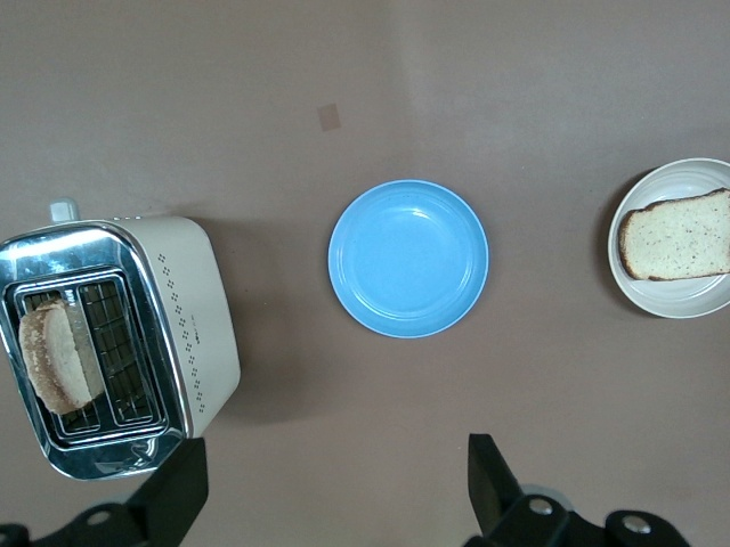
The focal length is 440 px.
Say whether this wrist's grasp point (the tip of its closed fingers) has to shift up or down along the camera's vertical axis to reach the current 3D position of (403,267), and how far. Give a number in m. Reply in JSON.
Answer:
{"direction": "up", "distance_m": 0.076}

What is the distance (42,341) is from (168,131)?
30.2 centimetres

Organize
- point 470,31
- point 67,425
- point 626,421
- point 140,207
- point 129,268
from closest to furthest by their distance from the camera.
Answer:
point 129,268, point 67,425, point 470,31, point 140,207, point 626,421

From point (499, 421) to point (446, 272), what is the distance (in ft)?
0.738

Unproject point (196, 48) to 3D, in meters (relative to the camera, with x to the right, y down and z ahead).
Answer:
(-0.209, -0.280, 0.534)

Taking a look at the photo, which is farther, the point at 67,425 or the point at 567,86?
the point at 567,86

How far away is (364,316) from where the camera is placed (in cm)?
57.2

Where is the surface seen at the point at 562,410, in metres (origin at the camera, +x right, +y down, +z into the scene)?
(0.269, 0.183, 0.607)

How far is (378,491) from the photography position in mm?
632

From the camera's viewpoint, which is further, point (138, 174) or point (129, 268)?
point (138, 174)

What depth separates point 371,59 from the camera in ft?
1.752

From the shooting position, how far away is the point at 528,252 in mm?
571

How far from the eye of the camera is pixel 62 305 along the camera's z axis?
0.394 metres

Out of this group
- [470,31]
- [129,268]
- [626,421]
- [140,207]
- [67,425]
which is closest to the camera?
[129,268]

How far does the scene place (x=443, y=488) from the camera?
63.0 cm

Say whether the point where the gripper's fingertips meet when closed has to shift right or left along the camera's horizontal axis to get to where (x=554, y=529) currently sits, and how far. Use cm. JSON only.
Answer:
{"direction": "right", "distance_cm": 5.1}

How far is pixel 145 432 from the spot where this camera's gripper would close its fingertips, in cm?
34.4

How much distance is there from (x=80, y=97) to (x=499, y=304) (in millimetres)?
593

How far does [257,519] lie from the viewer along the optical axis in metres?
0.643

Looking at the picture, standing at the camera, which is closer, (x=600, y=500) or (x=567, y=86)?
(x=567, y=86)

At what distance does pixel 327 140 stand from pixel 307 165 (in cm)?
4.0

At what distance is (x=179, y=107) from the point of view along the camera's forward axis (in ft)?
1.791

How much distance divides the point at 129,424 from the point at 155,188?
0.294 meters

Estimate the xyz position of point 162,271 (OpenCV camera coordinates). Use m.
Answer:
(-0.197, -0.006, 0.421)

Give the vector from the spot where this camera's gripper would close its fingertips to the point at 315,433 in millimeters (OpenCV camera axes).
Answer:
(-64, 156, 454)

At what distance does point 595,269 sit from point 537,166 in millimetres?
155

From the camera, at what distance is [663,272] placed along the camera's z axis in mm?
555
